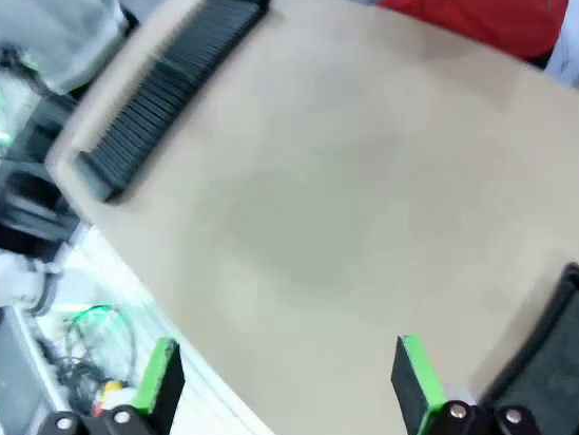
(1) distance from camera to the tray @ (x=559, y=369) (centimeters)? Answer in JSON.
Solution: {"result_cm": 29.9}
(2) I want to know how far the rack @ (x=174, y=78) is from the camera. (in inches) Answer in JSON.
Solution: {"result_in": 26.0}
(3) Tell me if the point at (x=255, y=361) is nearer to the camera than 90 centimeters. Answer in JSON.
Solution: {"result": true}
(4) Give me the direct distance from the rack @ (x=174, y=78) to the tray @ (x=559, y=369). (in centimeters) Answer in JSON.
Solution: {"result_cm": 74.0}
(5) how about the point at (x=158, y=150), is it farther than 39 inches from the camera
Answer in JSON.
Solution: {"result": false}
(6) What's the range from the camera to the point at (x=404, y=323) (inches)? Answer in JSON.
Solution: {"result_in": 15.7}
